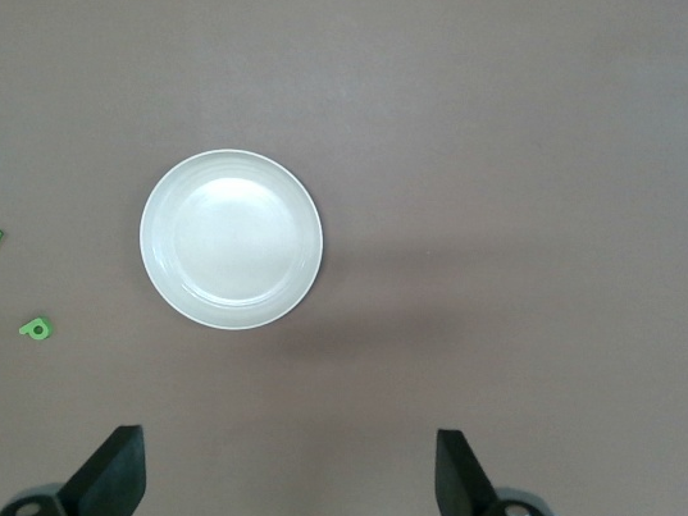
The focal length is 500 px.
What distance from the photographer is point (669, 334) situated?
595mm

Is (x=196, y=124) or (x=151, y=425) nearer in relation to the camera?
(x=196, y=124)

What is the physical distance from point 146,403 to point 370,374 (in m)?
0.274

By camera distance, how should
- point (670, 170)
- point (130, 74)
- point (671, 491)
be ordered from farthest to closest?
point (671, 491)
point (670, 170)
point (130, 74)

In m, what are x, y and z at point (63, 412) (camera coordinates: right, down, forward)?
(-0.343, 0.190, 0.590)

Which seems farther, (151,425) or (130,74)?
(151,425)

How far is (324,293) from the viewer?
1.884ft

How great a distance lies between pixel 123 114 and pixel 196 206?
0.416 ft

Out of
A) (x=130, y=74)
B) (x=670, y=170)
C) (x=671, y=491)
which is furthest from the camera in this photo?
(x=671, y=491)

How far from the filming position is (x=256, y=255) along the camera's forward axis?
560 millimetres

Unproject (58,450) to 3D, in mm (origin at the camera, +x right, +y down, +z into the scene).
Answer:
(-355, 238, 598)

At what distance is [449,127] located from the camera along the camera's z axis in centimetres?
54.7

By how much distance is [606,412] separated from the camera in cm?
60.8

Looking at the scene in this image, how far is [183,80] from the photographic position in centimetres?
52.8

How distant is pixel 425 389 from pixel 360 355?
9.0 centimetres

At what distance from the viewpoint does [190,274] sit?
0.560m

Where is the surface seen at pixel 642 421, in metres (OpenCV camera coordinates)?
(0.363, 0.200, 0.611)

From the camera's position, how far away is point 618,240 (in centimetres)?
57.4

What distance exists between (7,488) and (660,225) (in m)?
0.851

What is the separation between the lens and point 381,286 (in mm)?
574

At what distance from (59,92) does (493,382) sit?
594 millimetres

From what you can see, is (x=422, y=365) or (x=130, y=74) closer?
(x=130, y=74)

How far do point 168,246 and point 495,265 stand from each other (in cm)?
37.2
